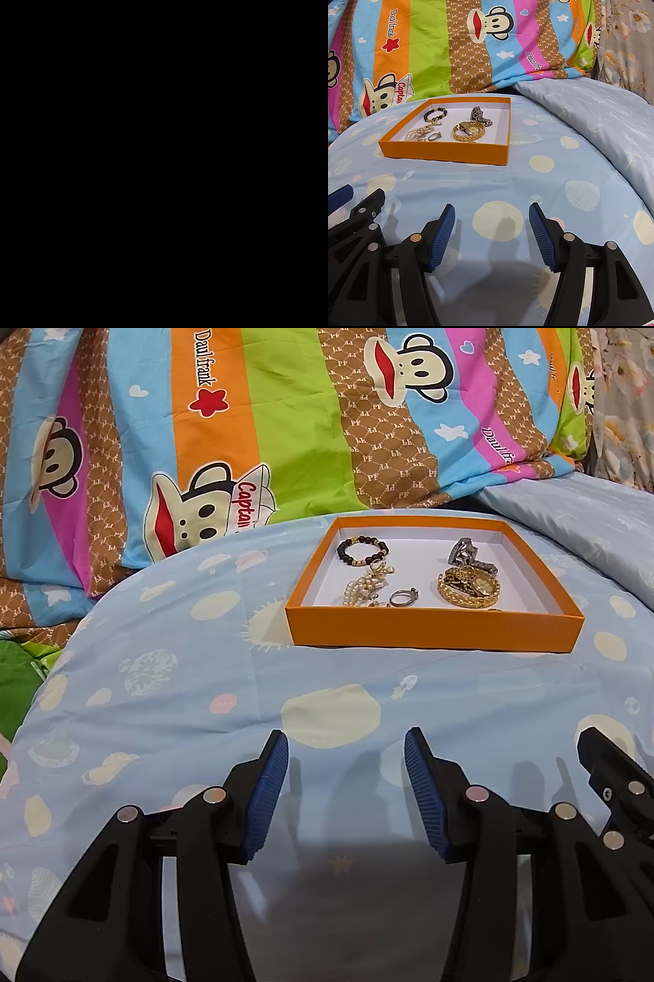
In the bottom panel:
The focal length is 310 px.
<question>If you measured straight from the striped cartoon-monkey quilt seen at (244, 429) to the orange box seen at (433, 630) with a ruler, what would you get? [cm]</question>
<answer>It comes to 45.2 cm.</answer>
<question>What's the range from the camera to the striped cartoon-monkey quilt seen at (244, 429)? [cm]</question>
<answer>Its depth is about 38.9 cm.</answer>
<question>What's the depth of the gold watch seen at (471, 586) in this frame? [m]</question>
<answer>Looks like 0.236 m.</answer>
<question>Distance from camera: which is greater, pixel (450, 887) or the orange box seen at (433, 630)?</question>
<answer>Looks like the orange box seen at (433, 630).</answer>
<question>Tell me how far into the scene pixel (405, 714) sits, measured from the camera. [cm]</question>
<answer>Roughly 16.2 cm from the viewpoint.</answer>
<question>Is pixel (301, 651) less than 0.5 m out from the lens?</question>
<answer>yes</answer>
